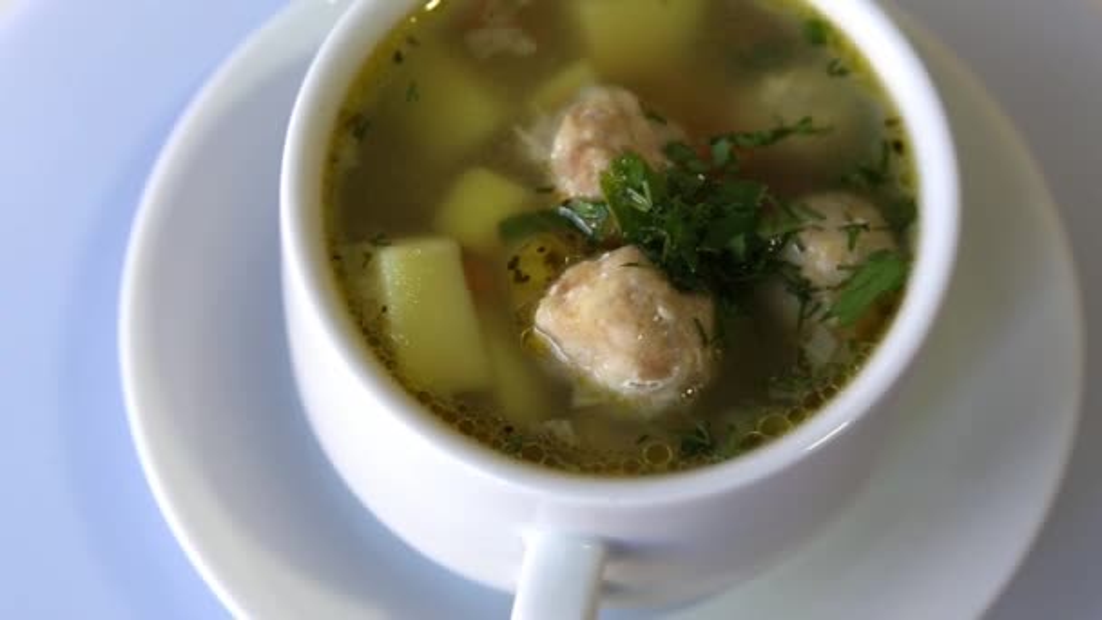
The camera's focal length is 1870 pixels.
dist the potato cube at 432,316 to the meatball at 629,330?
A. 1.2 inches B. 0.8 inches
A. 1.2 inches
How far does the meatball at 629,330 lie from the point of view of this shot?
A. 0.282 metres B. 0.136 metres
A. 0.282 metres
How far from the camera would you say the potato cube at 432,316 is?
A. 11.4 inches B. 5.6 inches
A. 11.4 inches
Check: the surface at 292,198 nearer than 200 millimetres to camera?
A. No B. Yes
A. No
